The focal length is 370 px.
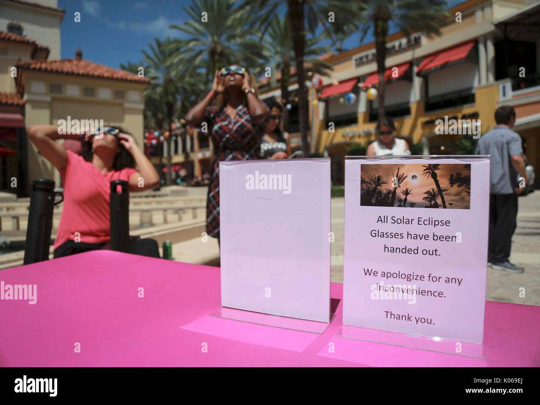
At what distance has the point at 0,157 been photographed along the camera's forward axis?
15997 mm

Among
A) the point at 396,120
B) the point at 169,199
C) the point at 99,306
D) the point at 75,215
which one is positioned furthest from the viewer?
the point at 396,120

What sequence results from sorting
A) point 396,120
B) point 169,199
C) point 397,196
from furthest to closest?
point 396,120 > point 169,199 > point 397,196

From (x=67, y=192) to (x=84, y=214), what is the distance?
0.50ft

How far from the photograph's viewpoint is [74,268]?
1.08 meters

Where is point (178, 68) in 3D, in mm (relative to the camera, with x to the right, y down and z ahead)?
(-5379, -7878, 21540)

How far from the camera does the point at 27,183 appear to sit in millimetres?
14997

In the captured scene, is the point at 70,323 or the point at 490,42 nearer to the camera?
the point at 70,323

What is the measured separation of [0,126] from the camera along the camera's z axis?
1402cm

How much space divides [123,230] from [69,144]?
2888mm

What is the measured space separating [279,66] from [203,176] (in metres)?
18.0

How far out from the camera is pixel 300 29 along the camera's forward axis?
1323 cm

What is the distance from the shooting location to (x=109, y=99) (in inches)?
645

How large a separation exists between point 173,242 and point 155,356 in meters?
4.81

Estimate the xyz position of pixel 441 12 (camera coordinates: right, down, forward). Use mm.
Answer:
(7276, -8041, 15562)

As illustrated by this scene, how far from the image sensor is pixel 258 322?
2.23ft

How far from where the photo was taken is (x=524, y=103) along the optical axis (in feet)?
51.4

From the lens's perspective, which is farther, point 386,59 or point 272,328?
point 386,59

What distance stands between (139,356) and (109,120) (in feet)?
58.7

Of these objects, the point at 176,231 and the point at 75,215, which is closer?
the point at 75,215

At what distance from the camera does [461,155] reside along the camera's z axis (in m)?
0.53

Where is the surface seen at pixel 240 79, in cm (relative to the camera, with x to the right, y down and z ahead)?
(-18, -78, 231)

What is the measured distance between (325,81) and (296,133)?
4.82m
